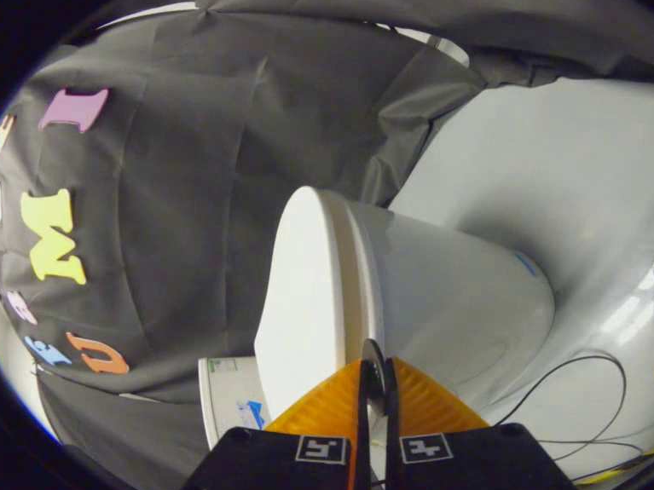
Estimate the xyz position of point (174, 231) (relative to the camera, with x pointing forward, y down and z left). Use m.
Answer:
(0.844, -0.056, 0.536)

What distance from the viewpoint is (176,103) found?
24.57 inches

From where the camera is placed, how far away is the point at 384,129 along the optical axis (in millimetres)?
828

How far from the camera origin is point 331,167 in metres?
0.917

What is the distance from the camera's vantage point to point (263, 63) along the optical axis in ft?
1.983

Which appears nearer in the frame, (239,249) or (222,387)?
(222,387)

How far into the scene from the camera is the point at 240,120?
2.445 feet

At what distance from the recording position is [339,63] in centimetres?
63.5

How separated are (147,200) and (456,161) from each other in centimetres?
92.6

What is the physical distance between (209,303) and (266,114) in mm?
831

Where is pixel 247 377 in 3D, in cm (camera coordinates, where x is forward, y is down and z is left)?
(51.6, 32.5, 18.8)

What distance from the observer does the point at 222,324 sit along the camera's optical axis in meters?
1.109

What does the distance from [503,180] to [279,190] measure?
705 mm

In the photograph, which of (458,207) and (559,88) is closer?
(559,88)

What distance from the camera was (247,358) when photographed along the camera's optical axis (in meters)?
0.570

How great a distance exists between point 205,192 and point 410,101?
724mm

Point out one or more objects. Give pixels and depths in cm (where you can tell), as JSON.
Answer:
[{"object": "lid", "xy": [300, 282]}, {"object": "toilet", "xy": [423, 291]}, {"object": "pale floor", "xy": [593, 180], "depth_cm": 24.2}]

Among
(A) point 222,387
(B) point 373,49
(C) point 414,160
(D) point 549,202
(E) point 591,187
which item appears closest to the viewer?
(E) point 591,187
